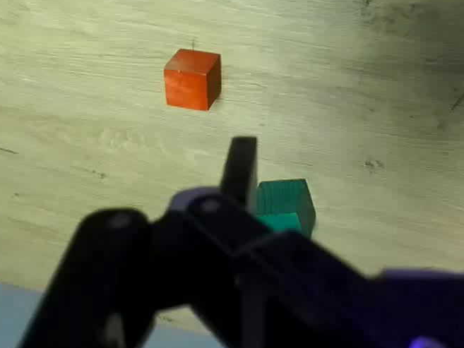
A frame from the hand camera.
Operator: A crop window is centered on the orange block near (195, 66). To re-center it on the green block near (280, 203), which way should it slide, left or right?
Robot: Right.
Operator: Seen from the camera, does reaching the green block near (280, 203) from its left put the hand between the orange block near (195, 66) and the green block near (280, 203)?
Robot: Yes.
